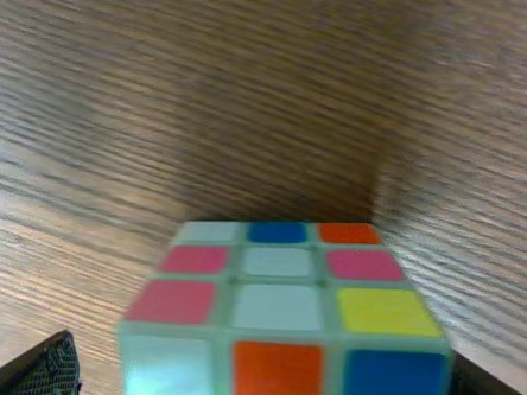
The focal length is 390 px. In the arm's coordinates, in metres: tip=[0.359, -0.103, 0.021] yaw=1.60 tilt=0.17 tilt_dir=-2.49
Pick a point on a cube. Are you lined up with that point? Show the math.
Cube: pixel (280, 330)
Spot straight below the gripper: (238, 292)
Error right in the image ≈ 0.012 m
Error up in the image ≈ 0.023 m (as if seen from straight overhead; perspective puts the point's pixel below the landing spot)
Image right, in the arm's axes = (cos(yaw), sin(yaw)) = (cos(1.60), sin(1.60)) = (-0.029, 1.000)
Image up, in the arm's axes = (-sin(yaw), cos(yaw)) = (-1.000, -0.029)
Move = error right · image right + error up · image up = 0.012 · (-0.029, 1.000) + 0.023 · (-1.000, -0.029) = (-0.023, 0.011) m
Goal = tip + move = (0.359, -0.103) + (-0.023, 0.011) = (0.336, -0.092) m
Distance to move = √((-0.023)² + 0.011²) = 0.025 m
Lined up (within 0.02 m)? 0.025 ≥ 0.02, so no
